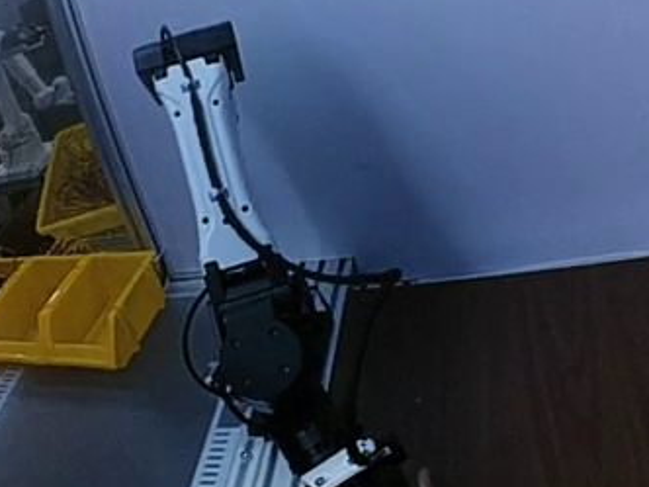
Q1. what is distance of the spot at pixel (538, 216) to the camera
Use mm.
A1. 837 millimeters

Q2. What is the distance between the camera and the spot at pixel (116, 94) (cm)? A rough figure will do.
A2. 83 centimeters

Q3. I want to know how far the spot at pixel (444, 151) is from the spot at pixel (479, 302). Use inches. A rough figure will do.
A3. 8 inches

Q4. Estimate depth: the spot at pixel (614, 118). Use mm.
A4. 744 millimeters

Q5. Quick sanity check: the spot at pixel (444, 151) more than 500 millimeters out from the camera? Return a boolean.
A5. True

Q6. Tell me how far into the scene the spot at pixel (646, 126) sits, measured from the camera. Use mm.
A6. 741 millimeters

